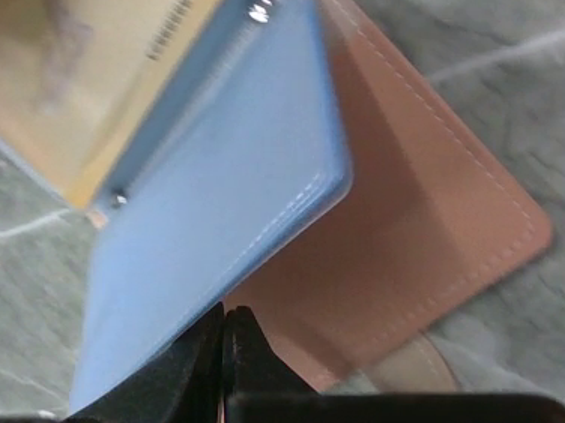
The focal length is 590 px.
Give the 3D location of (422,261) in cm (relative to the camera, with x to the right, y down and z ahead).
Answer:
(3.2, 1.2, 13.7)

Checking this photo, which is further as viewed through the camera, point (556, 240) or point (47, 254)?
point (47, 254)

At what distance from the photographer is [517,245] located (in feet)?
0.411

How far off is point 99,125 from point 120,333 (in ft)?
0.182

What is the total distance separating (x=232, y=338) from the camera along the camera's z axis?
0.374ft

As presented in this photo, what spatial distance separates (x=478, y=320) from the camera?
0.449 ft

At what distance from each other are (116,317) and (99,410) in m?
0.066

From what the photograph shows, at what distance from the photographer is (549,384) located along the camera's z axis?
13.3cm

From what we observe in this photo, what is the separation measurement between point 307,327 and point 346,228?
30mm

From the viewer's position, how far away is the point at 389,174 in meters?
0.135

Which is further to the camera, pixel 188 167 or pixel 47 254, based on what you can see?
pixel 47 254

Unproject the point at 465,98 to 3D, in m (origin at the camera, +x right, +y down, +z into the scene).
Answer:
(0.037, -0.023, 0.125)

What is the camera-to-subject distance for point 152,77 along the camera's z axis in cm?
14.3

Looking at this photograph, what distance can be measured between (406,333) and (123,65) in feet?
0.311

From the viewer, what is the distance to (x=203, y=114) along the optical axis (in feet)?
0.495

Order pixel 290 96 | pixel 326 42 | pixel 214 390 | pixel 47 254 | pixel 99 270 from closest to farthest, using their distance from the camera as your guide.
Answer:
pixel 214 390
pixel 290 96
pixel 326 42
pixel 99 270
pixel 47 254

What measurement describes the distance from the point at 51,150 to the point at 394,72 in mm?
95

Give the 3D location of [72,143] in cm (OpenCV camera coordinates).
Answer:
(-5.7, -1.9, 16.0)

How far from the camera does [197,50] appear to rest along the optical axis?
0.140 meters

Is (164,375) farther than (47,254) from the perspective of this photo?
No

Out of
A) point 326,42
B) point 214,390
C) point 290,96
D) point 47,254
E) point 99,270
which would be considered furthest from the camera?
point 47,254

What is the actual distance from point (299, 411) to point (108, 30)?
12.9cm

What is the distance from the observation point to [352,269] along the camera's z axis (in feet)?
0.475
